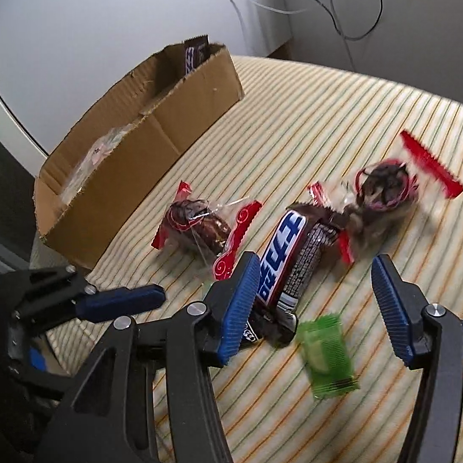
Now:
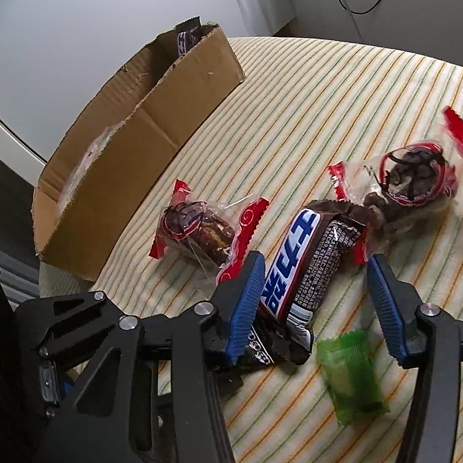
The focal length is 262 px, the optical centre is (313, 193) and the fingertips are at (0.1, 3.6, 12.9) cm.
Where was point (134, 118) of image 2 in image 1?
[145, 123]
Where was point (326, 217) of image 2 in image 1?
[310, 220]
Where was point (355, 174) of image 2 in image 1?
[335, 185]
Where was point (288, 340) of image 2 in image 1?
[276, 323]
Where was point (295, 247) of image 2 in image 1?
[284, 245]
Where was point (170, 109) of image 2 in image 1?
[176, 118]
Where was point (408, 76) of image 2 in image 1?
[388, 104]
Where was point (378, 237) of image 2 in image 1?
[359, 239]
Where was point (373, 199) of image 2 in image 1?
[352, 209]
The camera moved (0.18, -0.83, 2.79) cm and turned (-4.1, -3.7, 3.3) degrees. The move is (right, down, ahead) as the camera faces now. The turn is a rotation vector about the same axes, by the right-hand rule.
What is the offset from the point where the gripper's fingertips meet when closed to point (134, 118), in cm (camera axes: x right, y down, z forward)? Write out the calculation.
In image 1: (145, 123)
Lens distortion: too large to triangulate
Depth: about 15.2 cm
Right of the camera: about -13.0 cm
Down from the camera: about -5.5 cm
Offset = (right, down, depth) - fingertips = (-13.0, -5.5, 15.2) - (0.1, 3.6, 12.9) = (-13.1, -9.1, 2.3) cm
Between the fingers? no
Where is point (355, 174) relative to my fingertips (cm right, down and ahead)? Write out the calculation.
In image 1: (335, 185)
Lens distortion: too large to triangulate
Depth: about 13.3 cm
Right of the camera = (x - centre x) * depth / focal length = (355 - 313) * 13.3 / 262 = 2.1 cm
Down from the camera = (y - centre y) * depth / focal length = (174 - 193) * 13.3 / 262 = -1.0 cm
Offset = (right, down, depth) - fingertips = (2.1, -1.0, 13.3) - (0.1, 3.6, 12.9) = (2.0, -4.6, 0.4) cm
Between the fingers? no
